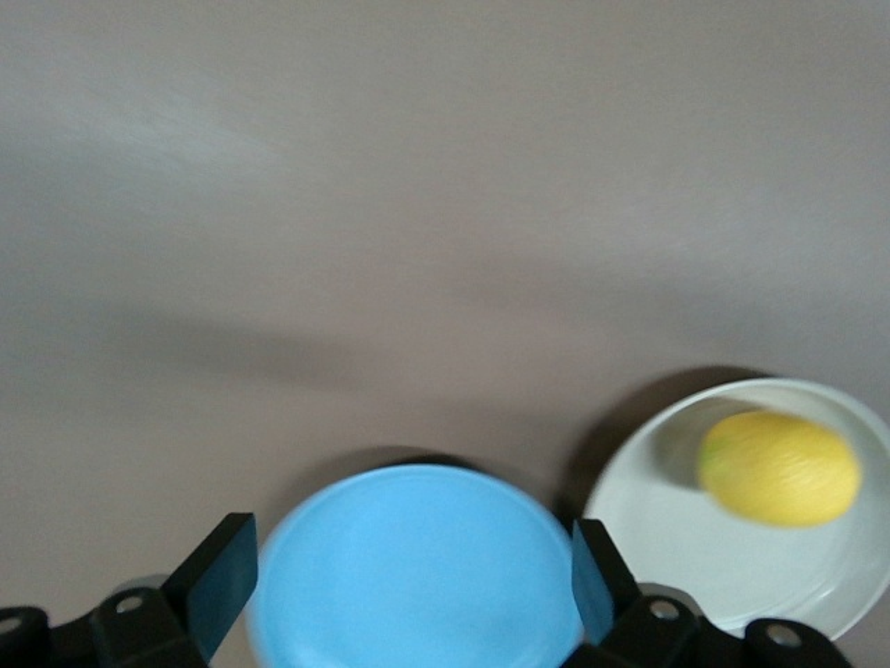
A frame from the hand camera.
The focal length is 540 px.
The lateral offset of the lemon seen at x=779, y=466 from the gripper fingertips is 18 cm right.
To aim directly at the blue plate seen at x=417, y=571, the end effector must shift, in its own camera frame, down.
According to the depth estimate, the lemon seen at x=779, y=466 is 27 cm from the camera.
